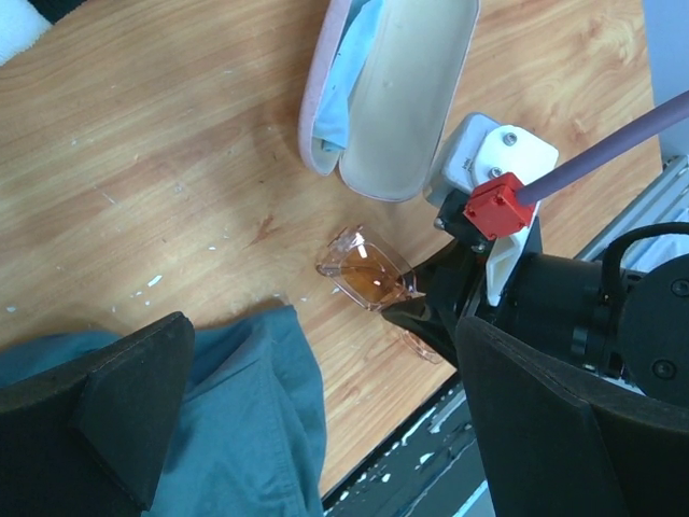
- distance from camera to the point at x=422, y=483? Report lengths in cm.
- 41.3 cm
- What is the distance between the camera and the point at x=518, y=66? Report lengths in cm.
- 41.6 cm
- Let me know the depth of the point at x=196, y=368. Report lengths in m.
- 0.270 m
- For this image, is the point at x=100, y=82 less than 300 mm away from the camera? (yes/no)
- Yes
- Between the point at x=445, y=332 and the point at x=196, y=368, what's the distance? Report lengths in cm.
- 15.5 cm
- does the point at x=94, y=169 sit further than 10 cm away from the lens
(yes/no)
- Yes
